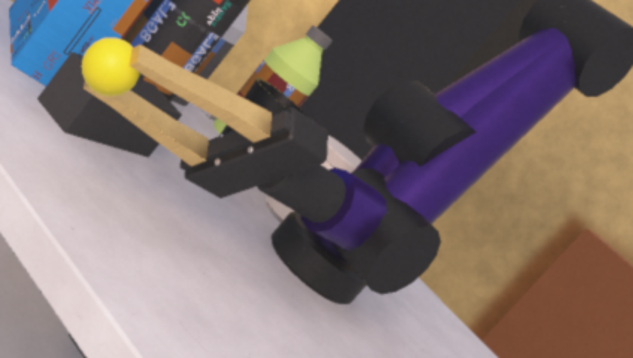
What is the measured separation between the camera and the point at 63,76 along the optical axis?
77.1 cm

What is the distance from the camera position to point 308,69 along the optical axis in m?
1.109

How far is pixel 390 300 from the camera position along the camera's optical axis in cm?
104.2

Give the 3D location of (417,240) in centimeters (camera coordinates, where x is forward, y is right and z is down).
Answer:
(81.5, 8.3, 5.1)

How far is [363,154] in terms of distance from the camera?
2140mm

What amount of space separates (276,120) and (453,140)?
0.689ft

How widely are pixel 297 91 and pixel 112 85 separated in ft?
1.633

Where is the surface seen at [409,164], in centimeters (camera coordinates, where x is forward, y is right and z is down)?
(84.9, 8.1, -1.3)

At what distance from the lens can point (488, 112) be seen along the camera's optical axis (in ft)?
2.845

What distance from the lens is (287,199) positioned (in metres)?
0.757

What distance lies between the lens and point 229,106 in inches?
26.47

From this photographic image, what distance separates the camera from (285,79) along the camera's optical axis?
3.620ft

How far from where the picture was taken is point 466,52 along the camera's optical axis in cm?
206.8

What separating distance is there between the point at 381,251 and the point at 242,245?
5.02 inches

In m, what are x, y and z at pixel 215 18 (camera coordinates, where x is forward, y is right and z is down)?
(0.901, -0.095, -0.152)
